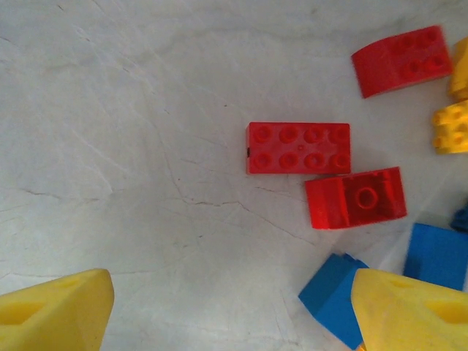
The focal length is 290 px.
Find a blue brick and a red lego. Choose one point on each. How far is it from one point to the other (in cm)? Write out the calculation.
Blue brick: at (437, 250), depth ≈ 18.3 cm
Red lego: at (412, 58), depth ≈ 18.1 cm
Difference across the image ≈ 12.4 cm
Depth difference = 18.3 − 18.1 = 0.2 cm
Straight-line distance = √(difference across the image² + depth difference²) = √(12.4² + 0.2²) = 12.4 cm
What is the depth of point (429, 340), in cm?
5.9
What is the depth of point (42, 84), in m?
0.187
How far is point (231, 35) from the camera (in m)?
0.195
